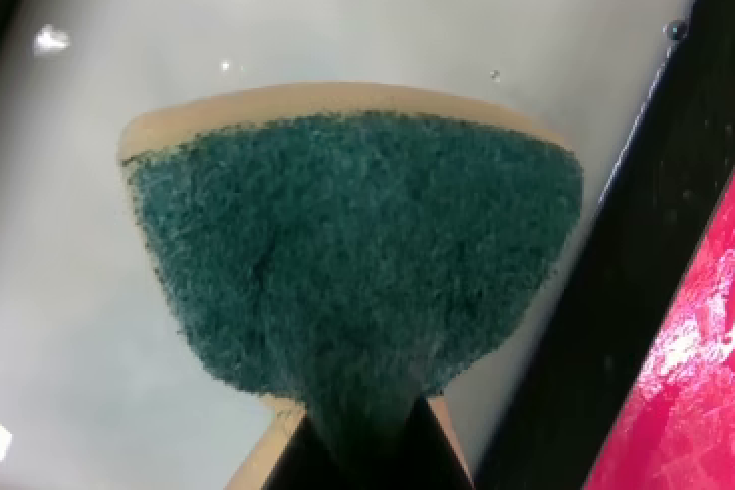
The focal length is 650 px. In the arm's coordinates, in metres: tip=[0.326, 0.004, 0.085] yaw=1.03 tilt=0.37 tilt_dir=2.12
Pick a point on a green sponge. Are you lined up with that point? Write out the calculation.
Green sponge: at (356, 227)
Spot straight below the gripper: (366, 433)
Offset right in the picture ~ -0.002 m
Offset up in the picture ~ 0.030 m
Picture right, in the arm's axes = (cos(yaw), sin(yaw)) = (cos(1.03), sin(1.03)) = (0.515, 0.857)
Picture up, in the arm's axes = (-sin(yaw), cos(yaw)) = (-0.857, 0.515)
Move = offset right * picture right + offset up * picture up = -0.002 * (0.515, 0.857) + 0.030 * (-0.857, 0.515) = (-0.027, 0.014) m
Goal = tip + move = (0.326, 0.004) + (-0.027, 0.014) = (0.299, 0.018) m
Length of the move = sqrt((-0.027)**2 + 0.014**2) = 0.030 m
Lined up (within 0.02 m)? 0.030 >= 0.02, so no
